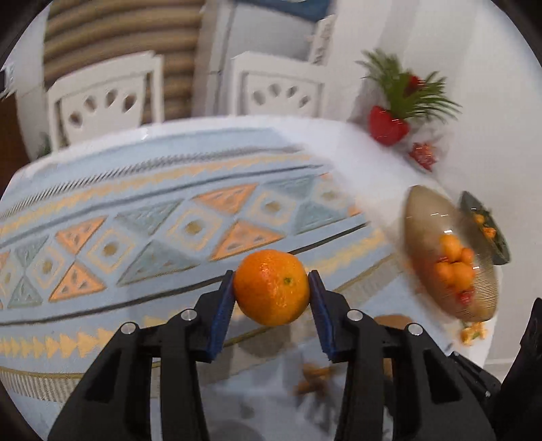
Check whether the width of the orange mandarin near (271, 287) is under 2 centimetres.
No.
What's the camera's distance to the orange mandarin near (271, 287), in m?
0.096 metres.
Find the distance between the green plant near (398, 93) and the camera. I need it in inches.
18.7 inches.
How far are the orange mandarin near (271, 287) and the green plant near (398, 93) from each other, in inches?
27.9 inches.
